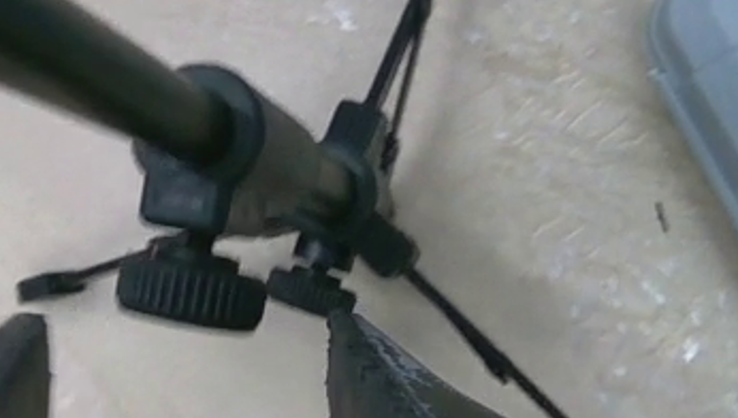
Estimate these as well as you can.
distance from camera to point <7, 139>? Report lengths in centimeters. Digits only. 30.0
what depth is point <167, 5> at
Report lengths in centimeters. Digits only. 29.5
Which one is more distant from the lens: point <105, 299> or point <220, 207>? point <105, 299>
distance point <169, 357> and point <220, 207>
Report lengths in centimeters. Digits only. 17.5
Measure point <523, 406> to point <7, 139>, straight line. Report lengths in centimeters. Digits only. 18.5
